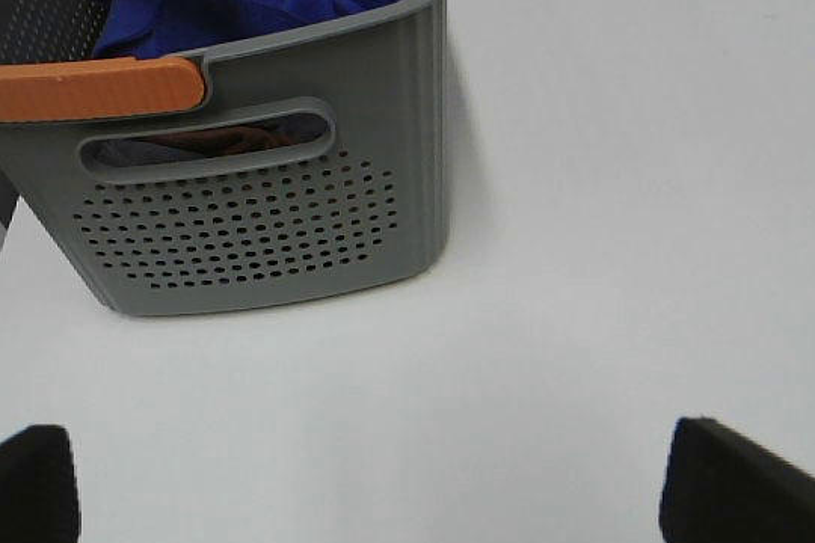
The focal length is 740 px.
Operator: To drag the grey basket near (267, 237) away from the centre of the photo, which way should it be pulled, left or right?
Robot: left
Operator: Does the right half of the photo contain less or more of the orange handle near (55, 85) than the left half?
Robot: less
